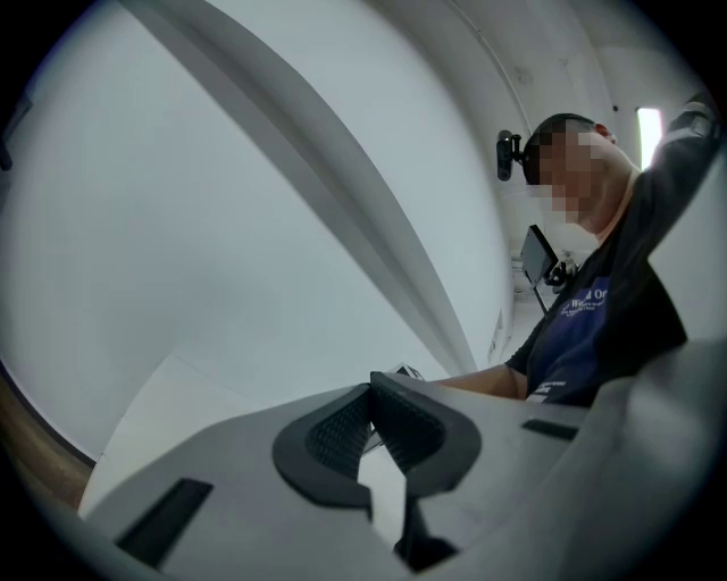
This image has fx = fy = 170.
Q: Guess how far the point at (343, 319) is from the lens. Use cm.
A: Depth: 57.2 cm.
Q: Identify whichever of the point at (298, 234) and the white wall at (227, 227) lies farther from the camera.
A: Looks like the point at (298, 234).
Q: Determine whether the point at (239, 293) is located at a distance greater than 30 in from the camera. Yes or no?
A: No
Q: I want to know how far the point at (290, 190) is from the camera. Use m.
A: Maybe 0.431 m.
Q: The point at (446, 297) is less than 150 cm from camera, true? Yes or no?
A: Yes
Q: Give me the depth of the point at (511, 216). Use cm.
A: That's 150.6 cm.
